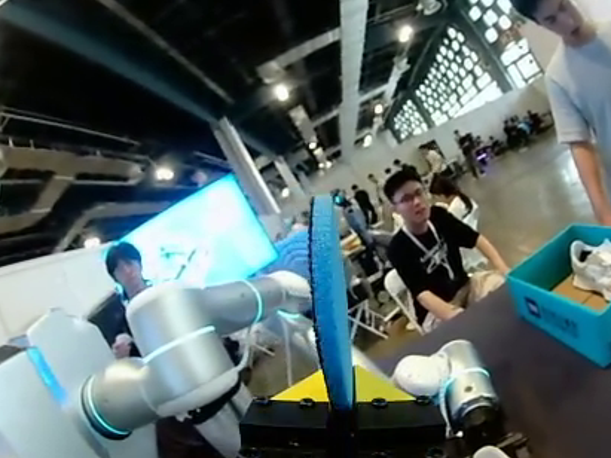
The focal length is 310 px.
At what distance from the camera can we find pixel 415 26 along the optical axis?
6102mm

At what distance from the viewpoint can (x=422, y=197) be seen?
54.91 inches

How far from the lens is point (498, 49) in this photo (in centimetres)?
535.8

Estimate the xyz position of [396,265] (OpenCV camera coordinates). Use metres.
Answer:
(0.458, 0.183, 1.533)

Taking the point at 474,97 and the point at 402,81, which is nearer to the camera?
the point at 474,97

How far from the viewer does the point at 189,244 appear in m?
1.894

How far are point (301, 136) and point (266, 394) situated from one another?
20.259ft

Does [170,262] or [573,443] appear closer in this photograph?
[573,443]

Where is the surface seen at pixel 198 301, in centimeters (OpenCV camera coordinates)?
(-16.1, 10.3, 43.7)

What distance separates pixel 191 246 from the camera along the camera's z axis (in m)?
1.894

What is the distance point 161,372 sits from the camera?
366mm

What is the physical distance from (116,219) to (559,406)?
6.983 m

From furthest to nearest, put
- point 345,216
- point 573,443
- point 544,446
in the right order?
point 345,216
point 544,446
point 573,443

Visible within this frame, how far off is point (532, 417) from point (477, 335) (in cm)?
37.7

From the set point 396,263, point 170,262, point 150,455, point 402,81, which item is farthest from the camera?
point 402,81

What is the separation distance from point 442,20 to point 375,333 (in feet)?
24.788

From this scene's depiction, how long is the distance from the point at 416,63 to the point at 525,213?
5989 mm

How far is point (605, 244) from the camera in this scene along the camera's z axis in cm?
50.5

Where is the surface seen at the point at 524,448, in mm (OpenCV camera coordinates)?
(336, 346, 311)

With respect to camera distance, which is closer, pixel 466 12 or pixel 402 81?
pixel 466 12

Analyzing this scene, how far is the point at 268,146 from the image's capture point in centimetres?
763.4

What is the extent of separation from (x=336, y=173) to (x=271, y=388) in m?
5.423

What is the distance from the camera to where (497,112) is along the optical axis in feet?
20.323
